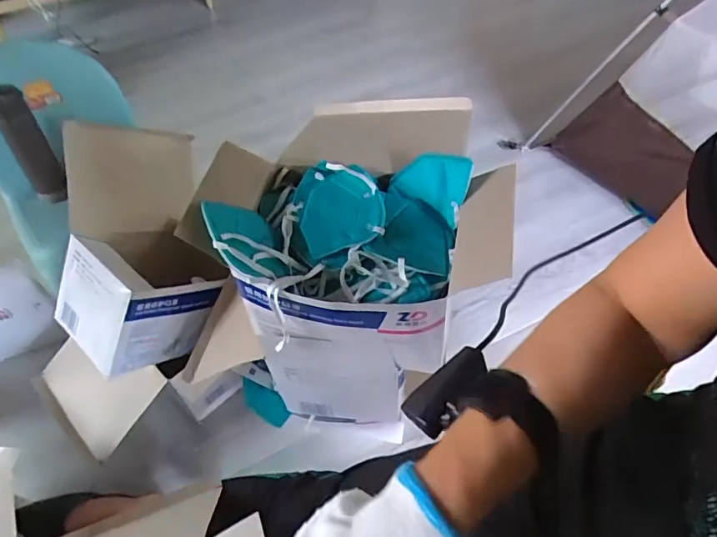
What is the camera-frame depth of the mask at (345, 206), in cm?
61.8
